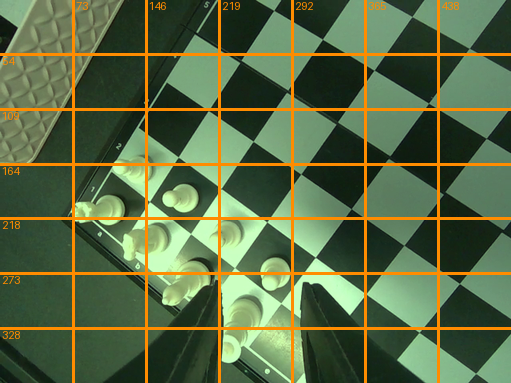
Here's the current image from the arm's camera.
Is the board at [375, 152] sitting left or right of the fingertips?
right

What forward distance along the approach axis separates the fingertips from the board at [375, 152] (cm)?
approximately 8.1 cm

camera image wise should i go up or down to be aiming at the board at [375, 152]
up

